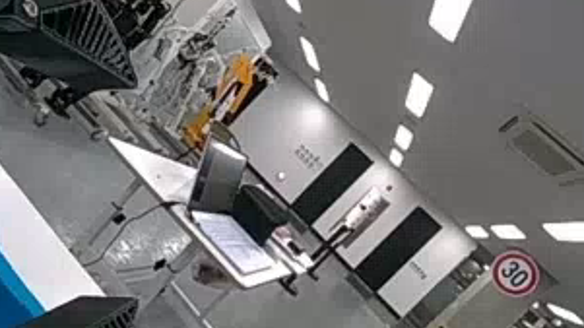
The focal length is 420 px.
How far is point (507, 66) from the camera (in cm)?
333.8
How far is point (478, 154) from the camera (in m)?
5.177
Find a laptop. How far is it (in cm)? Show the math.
Pixel: (224, 164)
Edges: (206, 143), (240, 272)
Size in pixels = sqrt((240 - 206)^2 + (272 - 143)^2) = 133 px
Real size ≈ 38.4 cm
Depth = focal length * real size / size in pixels = 420 * 38.4 / 133 = 121.3 cm
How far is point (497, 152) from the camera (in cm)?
469.5
